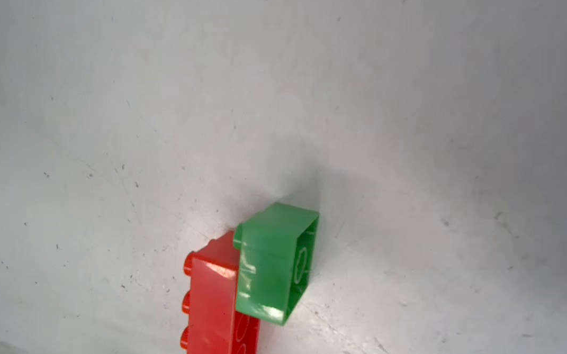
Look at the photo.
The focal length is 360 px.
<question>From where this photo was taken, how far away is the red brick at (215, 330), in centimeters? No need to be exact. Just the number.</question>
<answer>13</answer>
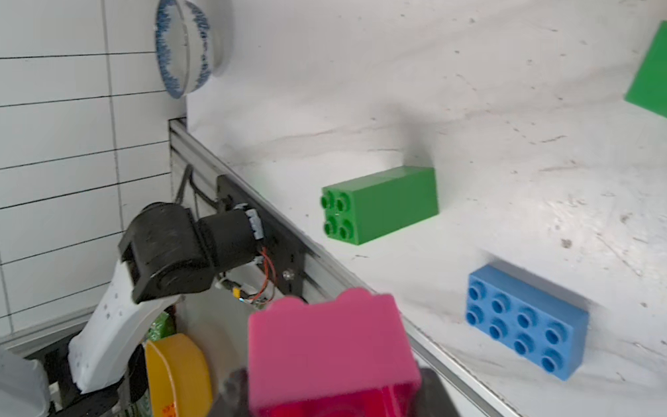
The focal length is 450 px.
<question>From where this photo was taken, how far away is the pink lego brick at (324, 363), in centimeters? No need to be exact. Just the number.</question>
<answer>9</answer>
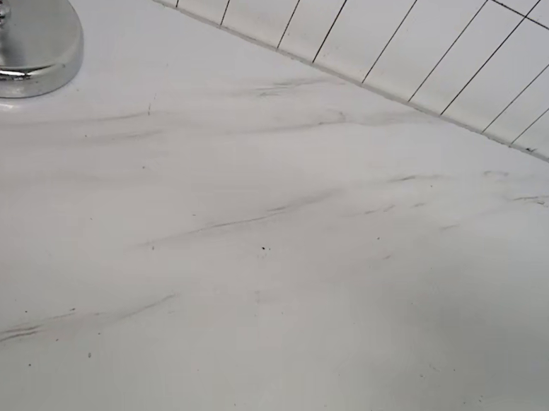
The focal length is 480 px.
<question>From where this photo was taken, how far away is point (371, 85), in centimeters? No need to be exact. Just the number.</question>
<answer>66</answer>
